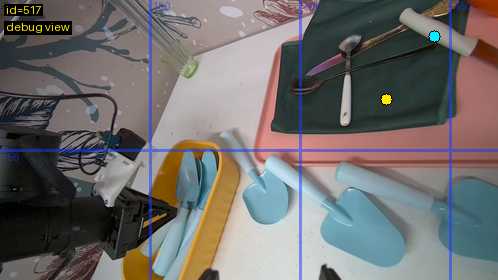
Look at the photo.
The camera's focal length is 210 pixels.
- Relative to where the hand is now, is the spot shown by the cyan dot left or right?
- right
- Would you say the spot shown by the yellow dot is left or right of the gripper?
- right
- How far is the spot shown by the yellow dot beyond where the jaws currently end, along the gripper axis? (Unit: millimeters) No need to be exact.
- about 235 millimeters
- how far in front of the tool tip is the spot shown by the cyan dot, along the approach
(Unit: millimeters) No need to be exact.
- about 258 millimeters
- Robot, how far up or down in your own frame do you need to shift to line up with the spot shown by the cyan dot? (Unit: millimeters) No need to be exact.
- up: 101 millimeters
